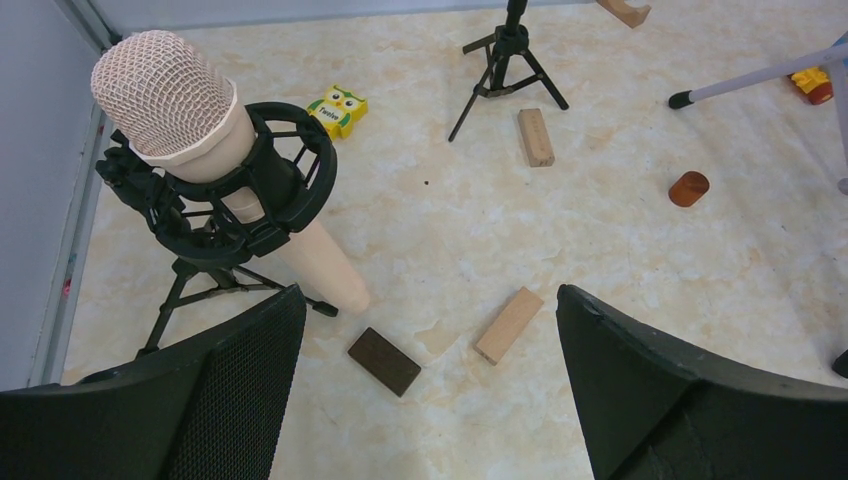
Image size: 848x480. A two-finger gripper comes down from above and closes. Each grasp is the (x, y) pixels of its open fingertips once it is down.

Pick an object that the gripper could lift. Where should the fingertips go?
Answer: [[665, 179], [703, 209]]

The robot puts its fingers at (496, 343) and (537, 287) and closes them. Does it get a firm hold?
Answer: No

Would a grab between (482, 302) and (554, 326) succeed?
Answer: Yes

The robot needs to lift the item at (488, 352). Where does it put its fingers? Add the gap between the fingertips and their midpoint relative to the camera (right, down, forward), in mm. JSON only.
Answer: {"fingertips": [[489, 310], [528, 342]], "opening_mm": 46, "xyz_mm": [72, 80, 403]}

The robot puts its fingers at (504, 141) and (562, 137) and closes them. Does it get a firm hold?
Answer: Yes

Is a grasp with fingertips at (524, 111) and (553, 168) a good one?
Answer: No

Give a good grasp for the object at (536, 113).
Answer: [[514, 140], [553, 138]]

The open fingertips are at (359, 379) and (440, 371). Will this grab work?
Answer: No

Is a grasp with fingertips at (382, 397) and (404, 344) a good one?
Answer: Yes

